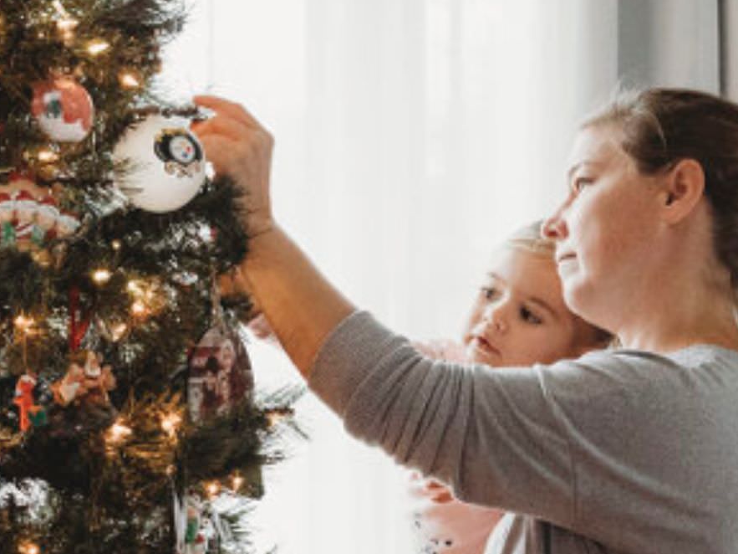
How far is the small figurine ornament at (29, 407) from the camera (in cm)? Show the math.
Edge pixels: (22, 374), (33, 426)
Physical size ≈ 4.6 cm
Size in the image = √((33 − 22)² + (426 − 374)²) = 53 px
Focal length ≈ 1410 px
Distance from the camera = focal length × physical size ÷ size in the image = 1410 × 4.6 ÷ 53 = 122.4 cm
